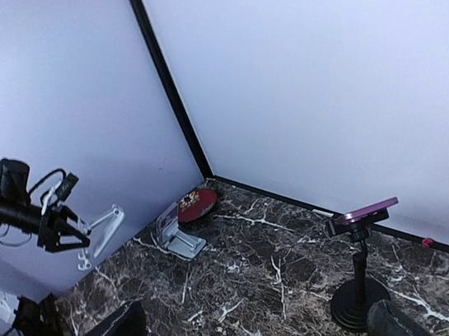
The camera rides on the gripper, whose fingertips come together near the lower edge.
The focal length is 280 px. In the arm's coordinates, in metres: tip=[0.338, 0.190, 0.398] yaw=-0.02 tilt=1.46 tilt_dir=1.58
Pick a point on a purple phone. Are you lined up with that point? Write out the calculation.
Purple phone: pixel (348, 217)
Spot straight below the gripper: below the image
Gap right in the image ≈ 0.072 m
Gap up in the image ≈ 0.171 m
Image right, in the arm's axes = (cos(yaw), sin(yaw)) = (cos(-0.02), sin(-0.02)) = (1.000, -0.020)
Image up, in the arm's axes = (-sin(yaw), cos(yaw)) = (0.020, 1.000)
Move = gap right × image right + gap up × image up = 0.072 × (1.000, -0.020) + 0.171 × (0.020, 1.000) = (0.075, 0.170) m
Goal = tip + move = (0.338, 0.190) + (0.075, 0.170) = (0.413, 0.360) m
Length of the move = √(0.075² + 0.170²) = 0.186 m
Lined up (within 0.02 m)? 0.186 ≥ 0.02, so no
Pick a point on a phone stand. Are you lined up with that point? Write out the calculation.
Phone stand: pixel (356, 296)
Spot straight below the gripper: below the image
Gap right in the image ≈ 0.087 m
Gap up in the image ≈ 0.210 m
Image right, in the arm's axes = (cos(yaw), sin(yaw)) = (cos(-0.02), sin(-0.02)) = (1.000, -0.020)
Image up, in the arm's axes = (-sin(yaw), cos(yaw)) = (0.020, 1.000)
Move = gap right × image right + gap up × image up = 0.087 × (1.000, -0.020) + 0.210 × (0.020, 1.000) = (0.091, 0.208) m
Goal = tip + move = (0.338, 0.190) + (0.091, 0.208) = (0.429, 0.398) m
Length of the move = √(0.091² + 0.208²) = 0.227 m
Lined up (within 0.02 m)? 0.227 ≥ 0.02, so no
